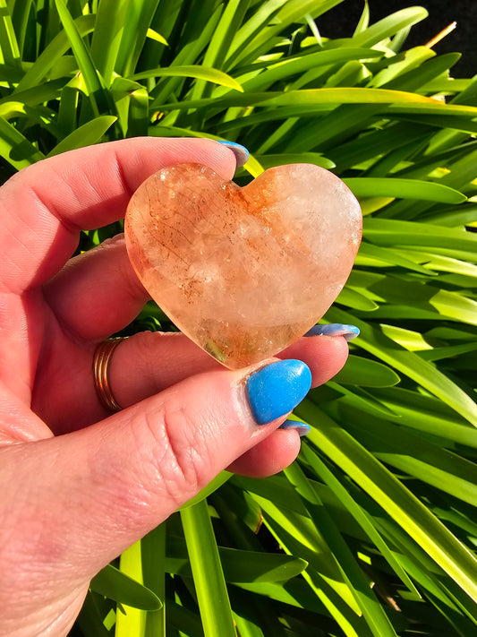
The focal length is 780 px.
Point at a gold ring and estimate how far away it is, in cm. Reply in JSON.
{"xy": [104, 373], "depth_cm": 19.0}
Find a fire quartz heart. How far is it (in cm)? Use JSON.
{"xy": [242, 254], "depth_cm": 16.0}
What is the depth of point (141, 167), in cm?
17.8
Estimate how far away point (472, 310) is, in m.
0.21
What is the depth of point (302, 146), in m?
0.24
